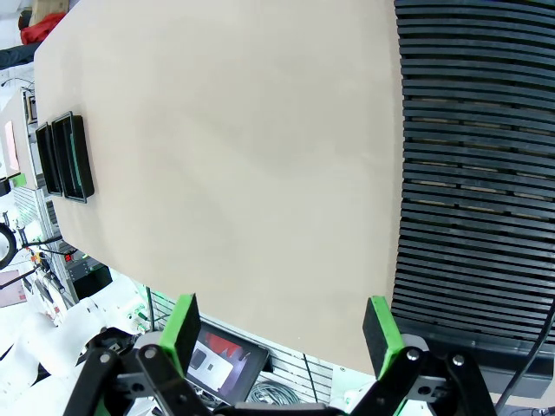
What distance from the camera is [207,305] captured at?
18.19 inches

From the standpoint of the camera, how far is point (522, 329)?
0.20 metres

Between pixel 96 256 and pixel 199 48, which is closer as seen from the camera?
pixel 199 48

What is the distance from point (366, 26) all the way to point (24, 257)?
2.76 metres

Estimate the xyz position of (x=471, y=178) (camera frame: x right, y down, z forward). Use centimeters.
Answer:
(14.3, -2.7, 19.6)

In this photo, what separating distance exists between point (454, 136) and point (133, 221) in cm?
49.7

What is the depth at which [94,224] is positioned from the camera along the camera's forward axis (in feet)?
2.03

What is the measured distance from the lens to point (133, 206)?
49.4 cm

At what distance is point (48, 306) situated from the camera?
77.50 inches

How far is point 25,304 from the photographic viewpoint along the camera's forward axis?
7.407 feet

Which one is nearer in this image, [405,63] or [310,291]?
[405,63]

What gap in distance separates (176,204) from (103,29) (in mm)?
339

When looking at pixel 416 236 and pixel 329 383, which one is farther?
pixel 329 383

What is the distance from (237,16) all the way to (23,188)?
2.09m

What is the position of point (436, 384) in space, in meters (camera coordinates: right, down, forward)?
(0.056, 0.059, 0.087)

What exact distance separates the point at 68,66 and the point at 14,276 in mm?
2497

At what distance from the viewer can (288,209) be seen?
322 millimetres

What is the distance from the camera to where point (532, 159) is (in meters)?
0.16

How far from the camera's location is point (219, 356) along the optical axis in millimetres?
665

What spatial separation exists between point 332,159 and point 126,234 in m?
0.43

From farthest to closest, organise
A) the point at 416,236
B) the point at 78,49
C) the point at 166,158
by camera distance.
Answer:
the point at 78,49, the point at 166,158, the point at 416,236

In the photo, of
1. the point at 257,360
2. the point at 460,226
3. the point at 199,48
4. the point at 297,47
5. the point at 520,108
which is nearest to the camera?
the point at 520,108

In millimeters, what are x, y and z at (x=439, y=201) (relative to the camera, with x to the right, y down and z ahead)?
(124, -11, 215)
